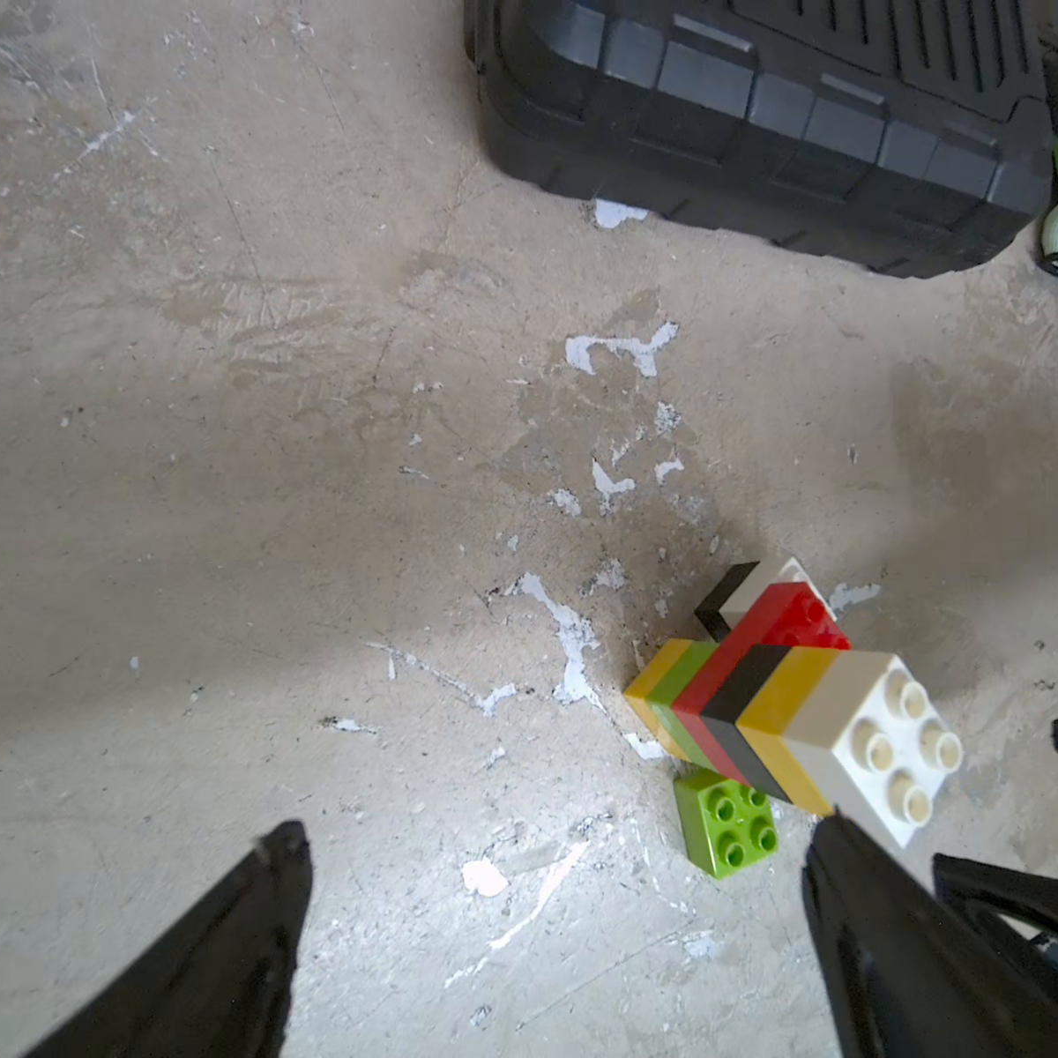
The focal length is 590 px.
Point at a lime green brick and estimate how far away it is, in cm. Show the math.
Position in the image: (729, 828)
Opposite edges: (683, 830), (771, 811)
Size in pixels = √((771 − 683)² + (830 − 811)²) = 90 px
Physical size ≈ 3.7 cm
Depth = focal length × physical size / size in pixels = 590 × 3.7 / 90 = 24.3 cm
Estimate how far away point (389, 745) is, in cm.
21.3
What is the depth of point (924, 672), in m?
0.310
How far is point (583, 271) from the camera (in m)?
0.270
